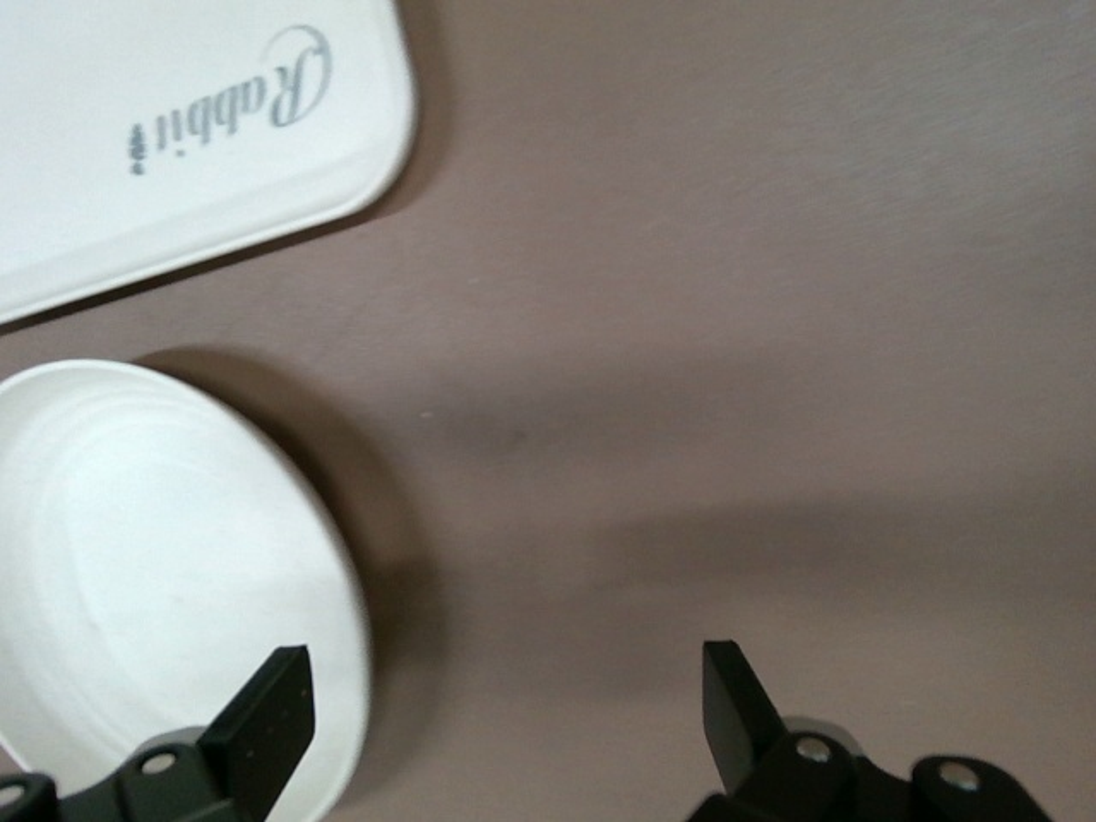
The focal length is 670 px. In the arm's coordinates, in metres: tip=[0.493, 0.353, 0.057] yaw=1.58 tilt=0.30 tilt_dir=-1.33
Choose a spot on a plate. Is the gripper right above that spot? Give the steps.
Plate: pixel (173, 552)
Going straight down, the gripper lands at: (569, 563)
Offset right in the picture ≈ -0.159 m
Offset up in the picture ≈ -0.011 m
Picture right, in the arm's axes = (cos(yaw), sin(yaw)) = (cos(1.58), sin(1.58)) = (-0.009, 1.000)
Picture up, in the arm's axes = (-sin(yaw), cos(yaw)) = (-1.000, -0.009)
Move = offset right * picture right + offset up * picture up = -0.159 * (-0.009, 1.000) + (-0.011) * (-1.000, -0.009) = (0.012, -0.159) m
Target = tip + move = (0.493, 0.353) + (0.012, -0.159) = (0.505, 0.194) m
Distance to move = sqrt(0.012^2 + (-0.159)^2) = 0.159 m
Lined up (within 0.02 m)? 0.159 >= 0.02, so no
